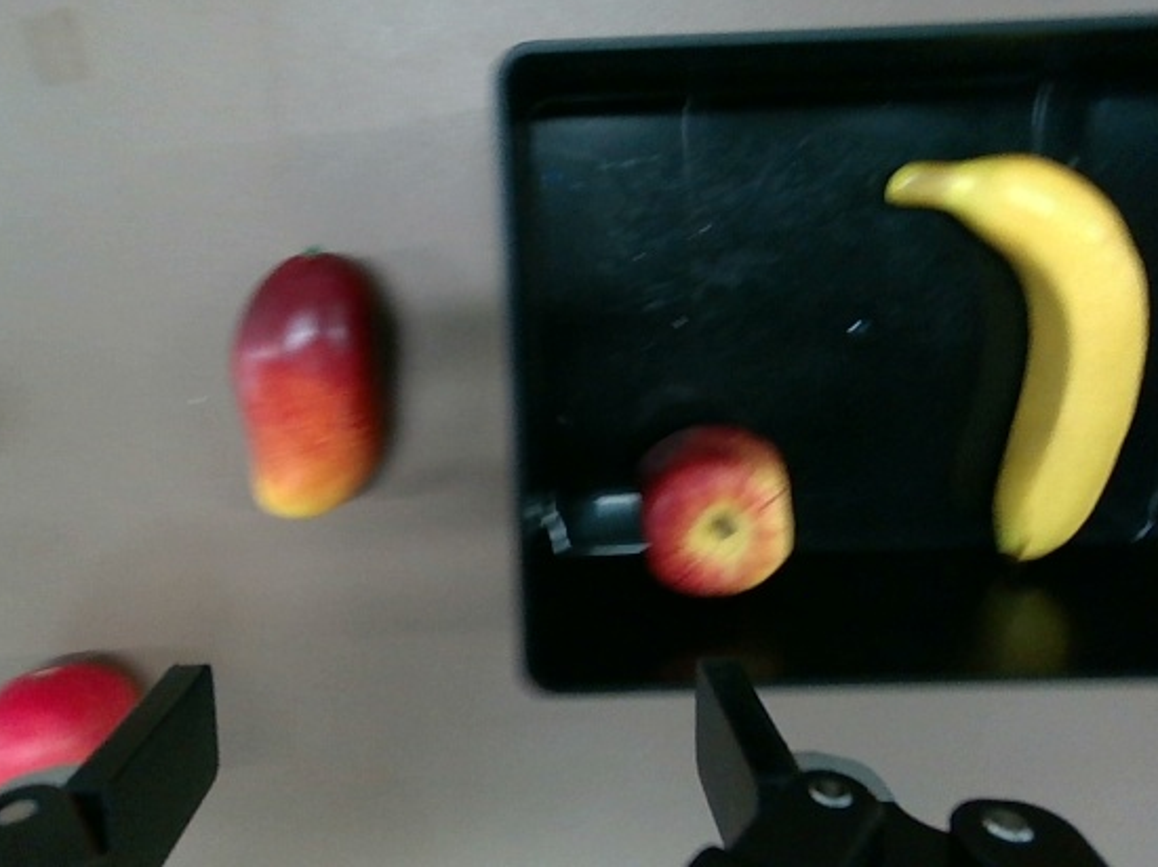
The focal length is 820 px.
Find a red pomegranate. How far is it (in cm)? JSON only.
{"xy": [38, 727], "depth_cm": 38.3}
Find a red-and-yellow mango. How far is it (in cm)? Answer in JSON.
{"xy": [312, 386], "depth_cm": 33.5}
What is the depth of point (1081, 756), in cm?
43.2
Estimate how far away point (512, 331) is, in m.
0.301
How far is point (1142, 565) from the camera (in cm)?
38.2
